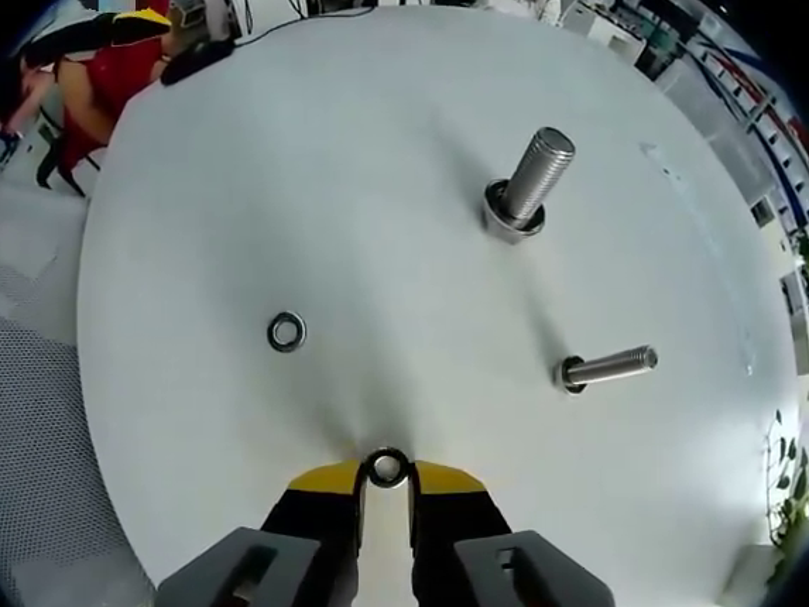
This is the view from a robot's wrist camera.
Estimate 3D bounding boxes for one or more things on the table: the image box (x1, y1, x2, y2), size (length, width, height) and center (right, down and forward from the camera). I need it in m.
large silver bolt: [484, 127, 576, 243], [0.035, 0.027, 0.068], [0.058, -0.053, 0.131] m

